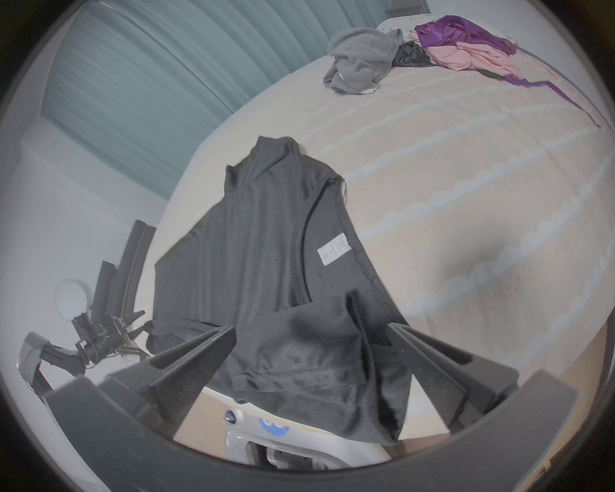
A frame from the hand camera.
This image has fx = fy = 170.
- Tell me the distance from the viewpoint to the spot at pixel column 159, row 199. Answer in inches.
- 72.6 in
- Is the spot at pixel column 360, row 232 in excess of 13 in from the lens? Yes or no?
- no
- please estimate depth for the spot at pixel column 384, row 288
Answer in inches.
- 4.9 in
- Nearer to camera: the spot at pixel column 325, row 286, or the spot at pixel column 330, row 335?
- the spot at pixel column 330, row 335
